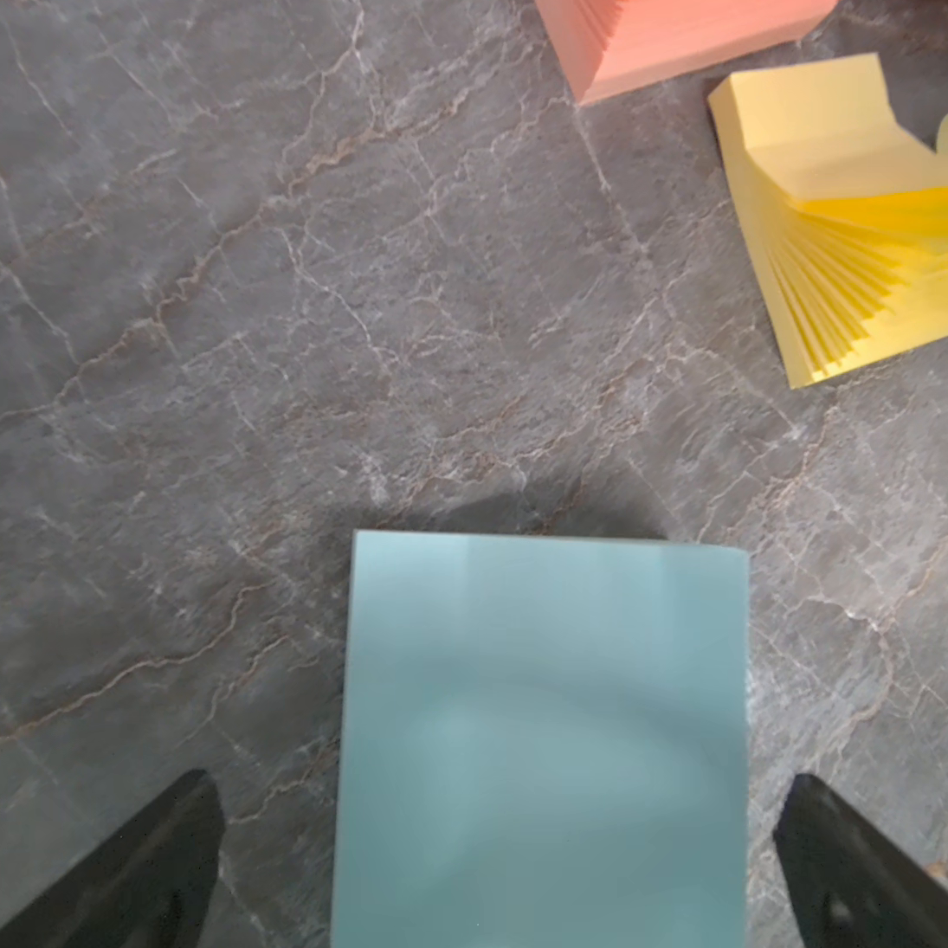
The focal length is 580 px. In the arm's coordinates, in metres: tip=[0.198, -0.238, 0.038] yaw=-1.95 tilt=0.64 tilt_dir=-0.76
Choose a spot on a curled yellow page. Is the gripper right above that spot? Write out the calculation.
Curled yellow page: pixel (897, 238)
Spot straight below the gripper: (478, 784)
Error right in the image ≈ 0.090 m
Error up in the image ≈ 0.101 m
Image right, in the arm's axes = (cos(yaw), sin(yaw)) = (cos(-1.95), sin(-1.95)) = (-0.370, -0.929)
Image up, in the arm's axes = (-sin(yaw), cos(yaw)) = (0.929, -0.370)
Move = error right × image right + error up × image up = 0.090 × (-0.370, -0.929) + 0.101 × (0.929, -0.370) = (0.061, -0.121) m
Goal = tip + move = (0.198, -0.238) + (0.061, -0.121) = (0.259, -0.359) m
Distance to move = √(0.061² + (-0.121)²) = 0.136 m
Lined up (within 0.02 m)? 0.136 ≥ 0.02, so no
